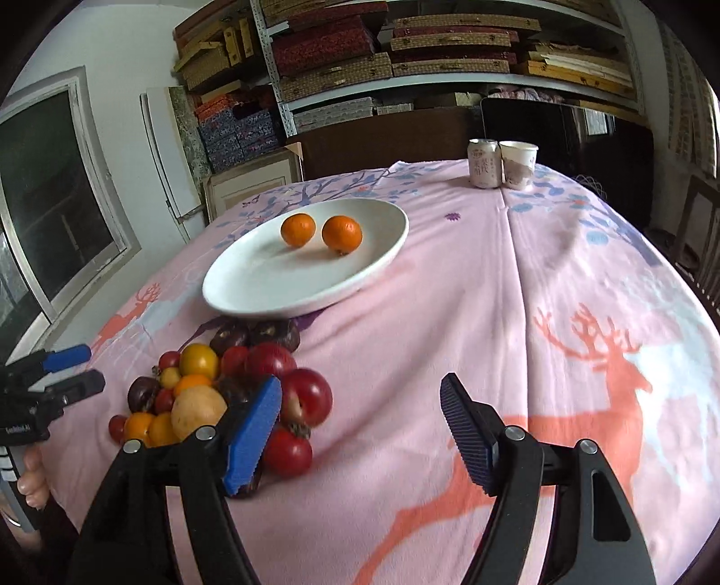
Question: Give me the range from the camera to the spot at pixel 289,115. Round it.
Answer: I'd estimate 112 centimeters.

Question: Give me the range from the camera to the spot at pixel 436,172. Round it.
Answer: I'd estimate 56 centimeters.

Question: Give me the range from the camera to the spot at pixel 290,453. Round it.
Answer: I'd estimate 13 centimeters.

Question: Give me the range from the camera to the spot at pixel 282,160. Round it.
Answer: I'd estimate 119 centimeters.

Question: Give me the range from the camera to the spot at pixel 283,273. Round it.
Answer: I'd estimate 33 centimeters.

